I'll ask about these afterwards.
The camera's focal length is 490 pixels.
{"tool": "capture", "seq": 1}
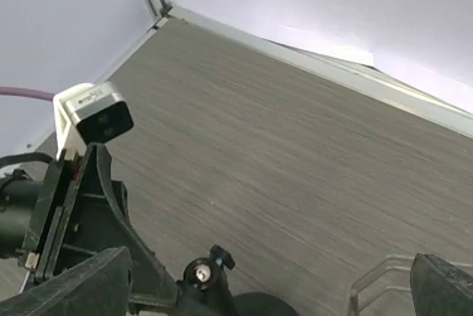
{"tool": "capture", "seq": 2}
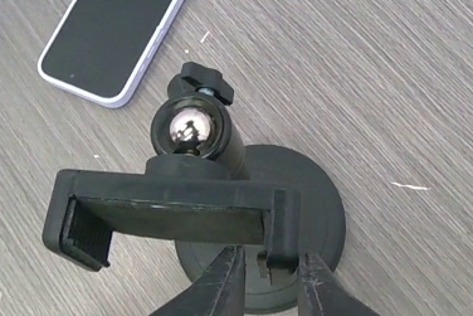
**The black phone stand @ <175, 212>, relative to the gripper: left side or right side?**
Confirmed: left.

